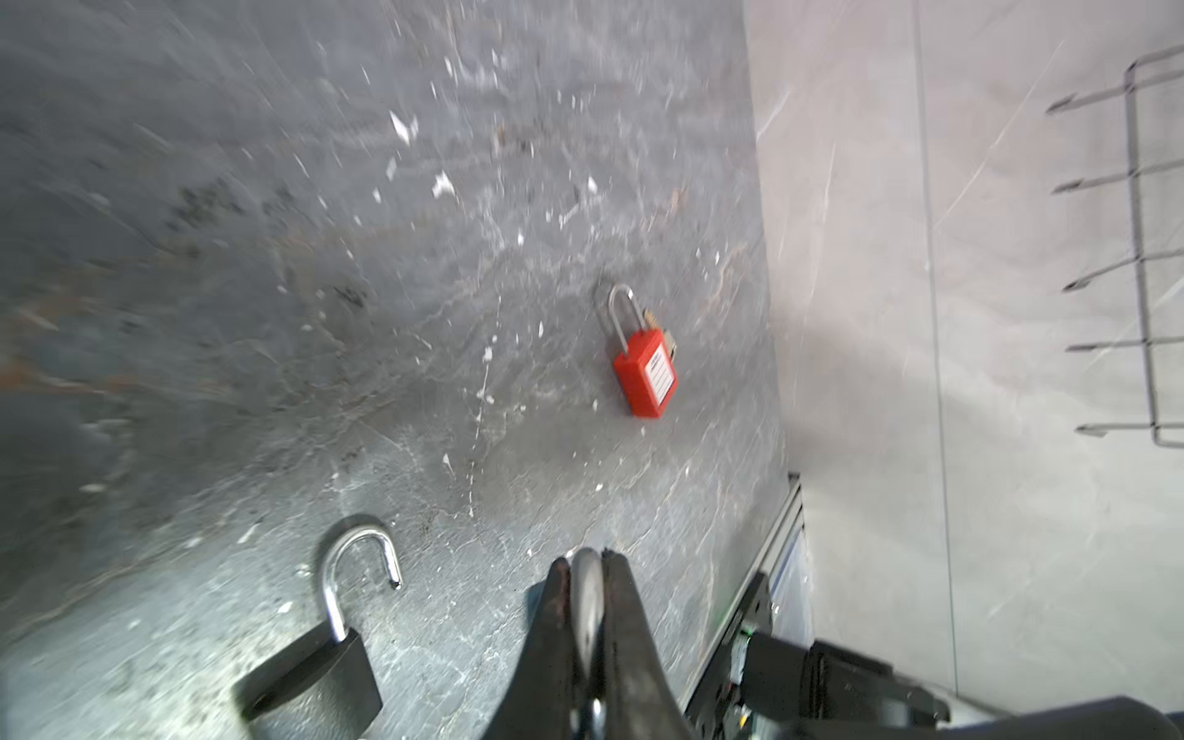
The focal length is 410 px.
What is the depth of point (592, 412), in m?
0.255
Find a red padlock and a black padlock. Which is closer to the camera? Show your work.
Red padlock: pixel (643, 365), depth ≈ 26.7 cm
Black padlock: pixel (310, 695), depth ≈ 12.5 cm
Depths: 12.5 < 26.7
Closer: black padlock
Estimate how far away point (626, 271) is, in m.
0.293
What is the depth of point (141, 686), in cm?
10.7
